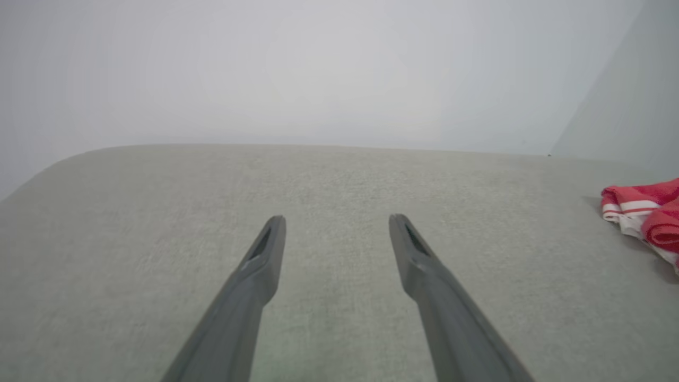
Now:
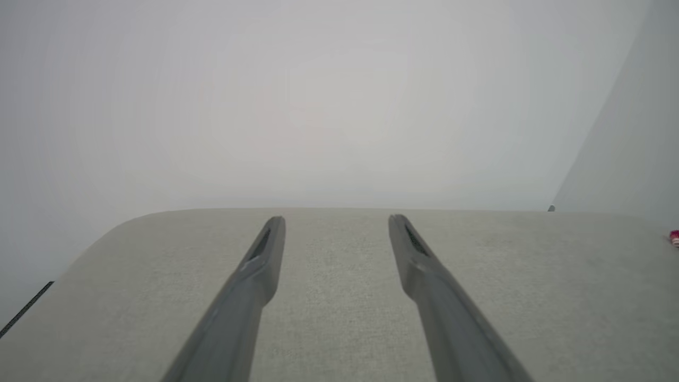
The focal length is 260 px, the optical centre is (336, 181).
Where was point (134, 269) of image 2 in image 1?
[65, 208]
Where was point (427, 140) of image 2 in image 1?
[424, 72]
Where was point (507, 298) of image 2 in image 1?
[514, 243]
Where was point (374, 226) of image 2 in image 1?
[361, 163]
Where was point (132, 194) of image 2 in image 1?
[80, 129]
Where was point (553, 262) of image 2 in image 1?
[563, 205]
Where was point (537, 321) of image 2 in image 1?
[548, 267]
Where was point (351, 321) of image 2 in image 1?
[329, 267]
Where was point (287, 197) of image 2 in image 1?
[263, 136]
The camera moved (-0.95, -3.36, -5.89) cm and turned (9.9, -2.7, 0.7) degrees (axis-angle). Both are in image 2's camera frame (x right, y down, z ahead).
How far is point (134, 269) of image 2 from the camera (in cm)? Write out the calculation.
Match in image 1: (65, 208)
Lens distortion: too large to triangulate
Depth ≈ 30.2 cm
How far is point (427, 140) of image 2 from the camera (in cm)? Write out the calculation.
Match in image 1: (424, 72)
Lens distortion: small
With the camera's turn undone = (424, 72) rotated by (-9.9, 2.7, -0.7) degrees = (432, 119)
Disparity in y = 119 - 140 = -21 px
Pixels from centre = 119 - 181 = -62 px
Depth = (focal length * move down - pixels from centre * move ahead) / disparity = (260 * (-3.36) - (-62) * (-5.89)) / (-21) = (-873.6 - 365.18) / (-21) = -1238.78 / (-21) = 59.0 cm
